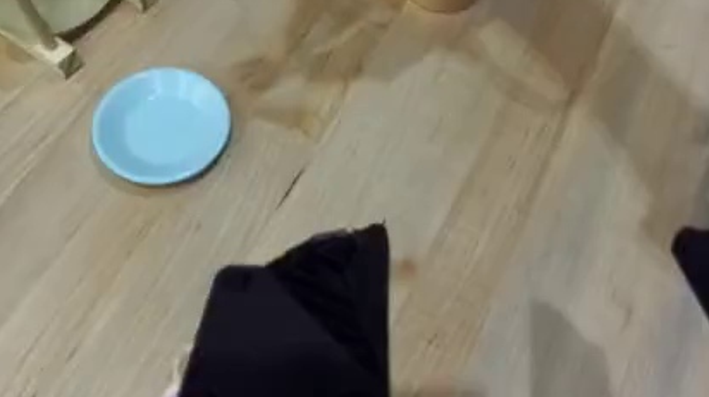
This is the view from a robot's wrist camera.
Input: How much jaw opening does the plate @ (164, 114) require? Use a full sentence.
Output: From the image, the width of the plate @ (164, 114) is estimated at 7.7 centimeters.
